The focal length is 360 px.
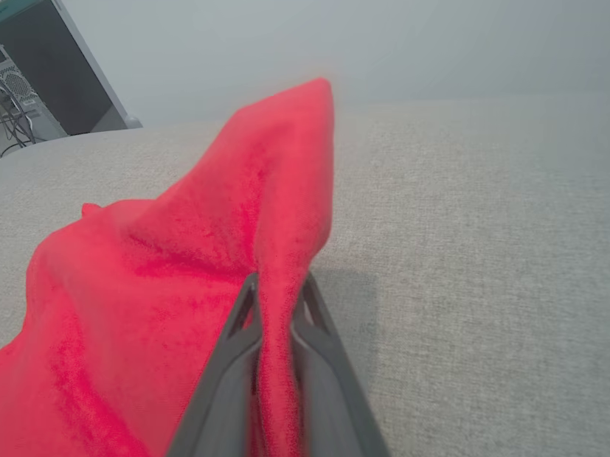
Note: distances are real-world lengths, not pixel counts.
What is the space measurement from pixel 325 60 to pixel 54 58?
4.380 feet

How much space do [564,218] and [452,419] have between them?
0.405 ft

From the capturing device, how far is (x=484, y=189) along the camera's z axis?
0.730 feet

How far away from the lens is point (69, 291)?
162 millimetres

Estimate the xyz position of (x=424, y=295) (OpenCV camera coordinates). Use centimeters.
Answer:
(5.7, 3.2, 17.7)

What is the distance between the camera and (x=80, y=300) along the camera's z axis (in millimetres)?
154

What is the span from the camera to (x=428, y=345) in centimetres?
15.9

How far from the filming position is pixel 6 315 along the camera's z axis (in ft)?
0.756

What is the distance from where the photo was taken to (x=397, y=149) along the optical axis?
0.274 meters

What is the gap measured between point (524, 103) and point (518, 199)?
0.405ft

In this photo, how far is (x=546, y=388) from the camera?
139mm

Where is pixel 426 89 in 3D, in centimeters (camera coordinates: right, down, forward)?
(19.3, -22.1, 61.1)

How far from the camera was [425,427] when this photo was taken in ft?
0.449

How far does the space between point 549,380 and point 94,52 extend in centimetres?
89.0

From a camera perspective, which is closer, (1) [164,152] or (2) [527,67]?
(1) [164,152]

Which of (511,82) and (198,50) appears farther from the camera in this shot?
(198,50)

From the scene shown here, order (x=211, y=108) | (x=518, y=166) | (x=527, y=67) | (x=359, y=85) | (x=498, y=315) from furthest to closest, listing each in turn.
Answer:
(x=211, y=108)
(x=359, y=85)
(x=527, y=67)
(x=518, y=166)
(x=498, y=315)

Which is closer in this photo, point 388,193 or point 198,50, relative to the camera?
point 388,193

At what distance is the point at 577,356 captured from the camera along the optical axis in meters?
0.145

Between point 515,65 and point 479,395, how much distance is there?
56.0 cm

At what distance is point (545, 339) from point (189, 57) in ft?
2.344

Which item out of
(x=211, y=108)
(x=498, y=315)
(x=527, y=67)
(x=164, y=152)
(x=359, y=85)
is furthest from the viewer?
(x=211, y=108)

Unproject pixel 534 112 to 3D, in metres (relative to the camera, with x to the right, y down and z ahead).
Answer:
(0.165, -0.083, 0.279)
